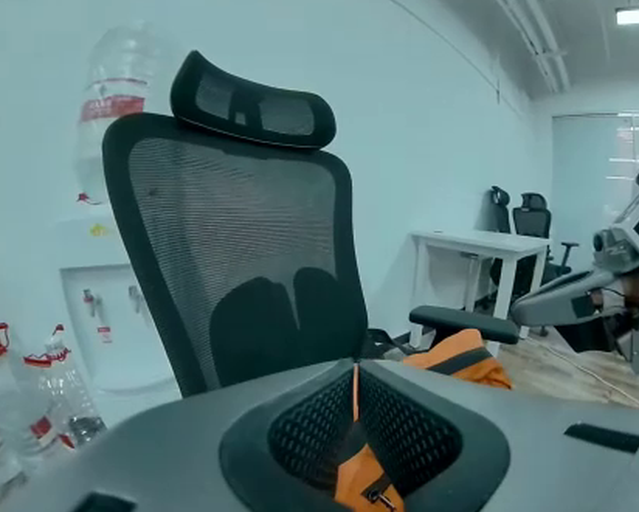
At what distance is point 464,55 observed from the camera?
1295 millimetres

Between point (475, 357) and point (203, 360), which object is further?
point (203, 360)

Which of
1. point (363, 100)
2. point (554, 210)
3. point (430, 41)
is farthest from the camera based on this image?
point (554, 210)

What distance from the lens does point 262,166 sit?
1.465 ft

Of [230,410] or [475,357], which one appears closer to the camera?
[230,410]

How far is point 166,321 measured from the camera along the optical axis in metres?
0.302

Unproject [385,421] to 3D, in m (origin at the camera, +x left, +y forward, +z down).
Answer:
(-0.025, 0.082, 0.068)

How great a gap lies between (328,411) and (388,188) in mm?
1198

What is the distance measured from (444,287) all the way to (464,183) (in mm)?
795

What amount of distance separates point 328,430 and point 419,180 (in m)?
1.401

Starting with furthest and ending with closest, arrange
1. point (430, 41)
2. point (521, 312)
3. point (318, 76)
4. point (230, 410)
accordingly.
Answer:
point (430, 41) > point (318, 76) > point (521, 312) > point (230, 410)

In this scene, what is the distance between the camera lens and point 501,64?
5.292 feet

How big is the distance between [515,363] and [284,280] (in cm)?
156.7

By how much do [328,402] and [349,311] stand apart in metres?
0.481

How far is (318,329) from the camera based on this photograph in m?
0.482

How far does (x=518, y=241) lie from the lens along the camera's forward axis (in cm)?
107.0

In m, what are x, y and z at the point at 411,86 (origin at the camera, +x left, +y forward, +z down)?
(-0.510, 1.106, -0.995)

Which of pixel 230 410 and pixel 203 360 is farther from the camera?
pixel 203 360

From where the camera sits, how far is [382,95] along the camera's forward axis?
1.029m

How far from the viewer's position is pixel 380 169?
110.8 cm

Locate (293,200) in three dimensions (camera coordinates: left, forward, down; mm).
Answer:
(56, 493, -117)

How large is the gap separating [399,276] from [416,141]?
79.9 centimetres

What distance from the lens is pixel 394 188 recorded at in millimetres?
1171
